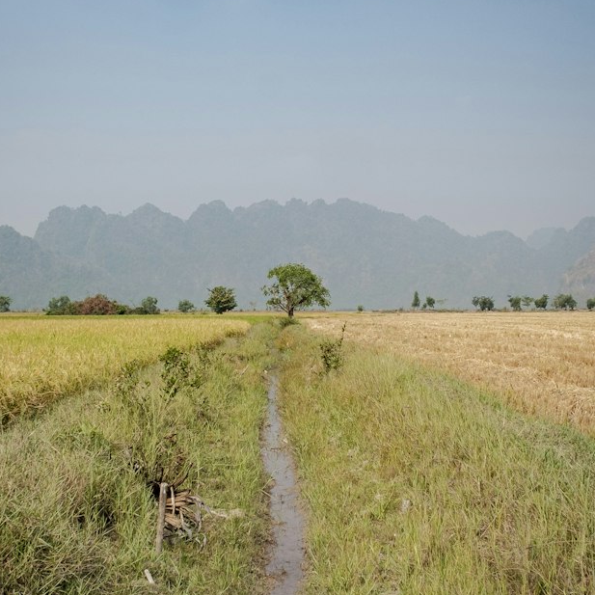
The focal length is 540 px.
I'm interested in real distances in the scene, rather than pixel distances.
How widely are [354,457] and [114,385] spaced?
5420mm

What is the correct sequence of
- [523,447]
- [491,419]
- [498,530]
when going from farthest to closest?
[491,419]
[523,447]
[498,530]

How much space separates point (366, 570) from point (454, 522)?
1130 millimetres

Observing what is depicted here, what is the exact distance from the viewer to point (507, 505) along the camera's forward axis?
19.3ft

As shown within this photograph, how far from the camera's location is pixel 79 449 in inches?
275

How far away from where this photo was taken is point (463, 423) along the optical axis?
842 cm

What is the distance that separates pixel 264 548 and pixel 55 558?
10.2 feet

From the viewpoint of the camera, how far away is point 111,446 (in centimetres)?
775

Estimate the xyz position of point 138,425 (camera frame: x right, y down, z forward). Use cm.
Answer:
(-268, 219, 893)

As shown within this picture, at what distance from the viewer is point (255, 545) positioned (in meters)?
7.09

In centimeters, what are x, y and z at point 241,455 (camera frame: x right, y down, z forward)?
(-109, 310, 1027)

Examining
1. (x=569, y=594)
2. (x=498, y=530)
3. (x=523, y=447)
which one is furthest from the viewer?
(x=523, y=447)

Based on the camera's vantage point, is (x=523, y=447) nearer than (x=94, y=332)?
Yes

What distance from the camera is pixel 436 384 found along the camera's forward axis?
12.9m

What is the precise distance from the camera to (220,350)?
2611 centimetres

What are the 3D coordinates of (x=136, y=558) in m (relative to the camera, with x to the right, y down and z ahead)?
(-1.79, 2.92, 5.83)

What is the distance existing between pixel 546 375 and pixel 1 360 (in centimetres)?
1572

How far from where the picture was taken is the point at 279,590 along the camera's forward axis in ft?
20.4

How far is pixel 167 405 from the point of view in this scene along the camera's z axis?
10665mm

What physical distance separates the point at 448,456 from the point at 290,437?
562 centimetres

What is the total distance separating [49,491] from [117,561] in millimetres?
1066

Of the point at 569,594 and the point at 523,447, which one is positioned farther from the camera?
the point at 523,447

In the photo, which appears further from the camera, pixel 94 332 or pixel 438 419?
pixel 94 332
